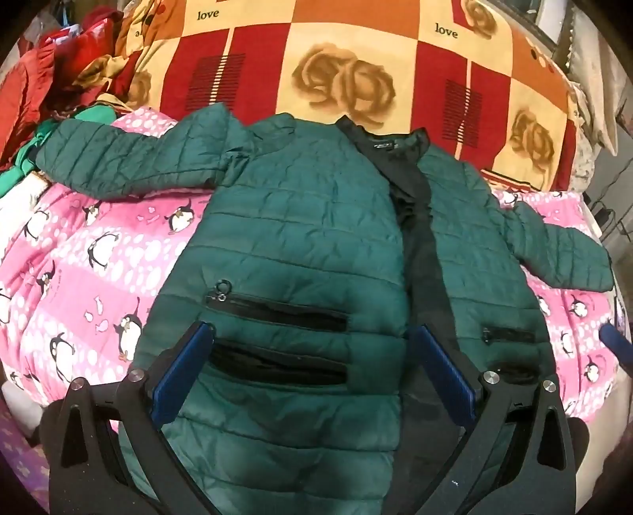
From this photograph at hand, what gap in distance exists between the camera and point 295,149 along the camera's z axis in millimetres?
322

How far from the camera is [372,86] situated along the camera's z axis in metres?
0.371

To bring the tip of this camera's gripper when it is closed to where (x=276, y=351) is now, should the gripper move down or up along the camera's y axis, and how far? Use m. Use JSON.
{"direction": "down", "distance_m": 0.031}

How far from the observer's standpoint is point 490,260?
0.266m

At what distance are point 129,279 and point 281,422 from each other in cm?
20.0

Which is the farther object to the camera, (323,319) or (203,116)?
(203,116)

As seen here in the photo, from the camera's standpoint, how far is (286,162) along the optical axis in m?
0.289

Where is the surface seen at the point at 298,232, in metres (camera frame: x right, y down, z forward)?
(-0.014, -0.026, 0.230)

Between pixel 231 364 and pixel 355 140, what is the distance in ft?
1.236

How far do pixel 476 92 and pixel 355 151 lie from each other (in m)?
0.346

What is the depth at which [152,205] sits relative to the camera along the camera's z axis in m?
0.267

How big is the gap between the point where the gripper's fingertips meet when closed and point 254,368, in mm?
62

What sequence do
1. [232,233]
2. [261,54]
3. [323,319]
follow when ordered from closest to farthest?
[323,319], [232,233], [261,54]

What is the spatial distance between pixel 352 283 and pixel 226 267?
4.24 inches

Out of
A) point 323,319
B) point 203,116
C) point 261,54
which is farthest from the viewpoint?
point 261,54

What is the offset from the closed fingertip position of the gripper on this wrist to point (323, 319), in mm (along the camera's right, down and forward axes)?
(8, 11, 54)

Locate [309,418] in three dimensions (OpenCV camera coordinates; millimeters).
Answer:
(-3, 104, 137)

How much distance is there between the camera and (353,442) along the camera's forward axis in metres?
0.130

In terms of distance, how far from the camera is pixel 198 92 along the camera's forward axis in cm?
37.4

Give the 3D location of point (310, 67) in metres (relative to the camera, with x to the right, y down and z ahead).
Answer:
(-0.006, -0.364, 0.359)

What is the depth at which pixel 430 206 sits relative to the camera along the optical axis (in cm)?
30.8

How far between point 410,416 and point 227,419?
0.420ft

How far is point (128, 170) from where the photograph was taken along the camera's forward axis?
0.835 feet

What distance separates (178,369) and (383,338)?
15.2cm

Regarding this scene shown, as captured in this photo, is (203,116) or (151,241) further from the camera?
(203,116)

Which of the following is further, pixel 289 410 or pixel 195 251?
pixel 195 251

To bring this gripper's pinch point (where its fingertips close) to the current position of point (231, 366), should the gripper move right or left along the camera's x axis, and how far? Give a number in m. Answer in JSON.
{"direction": "left", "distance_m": 0.057}
